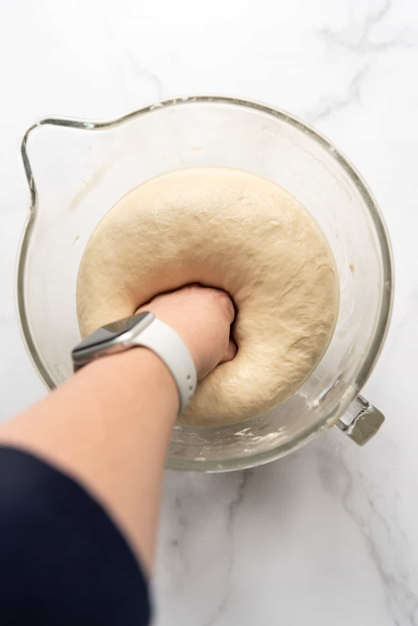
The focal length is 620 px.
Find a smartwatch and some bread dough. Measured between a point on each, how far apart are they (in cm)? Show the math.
Smartwatch: pixel (145, 338), depth ≈ 31.2 cm
Bread dough: pixel (229, 259), depth ≈ 44.4 cm
Difference in the image plane ≈ 6.9 cm
Depth difference = 44.4 − 31.2 = 13.2 cm
Total distance = √(difference in the image plane² + depth difference²) = √(6.9² + 13.2²) = 14.9 cm
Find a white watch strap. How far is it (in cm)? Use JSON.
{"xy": [171, 357], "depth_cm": 31.5}
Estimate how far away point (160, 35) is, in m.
0.572
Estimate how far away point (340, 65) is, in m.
0.569
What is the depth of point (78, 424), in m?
0.249
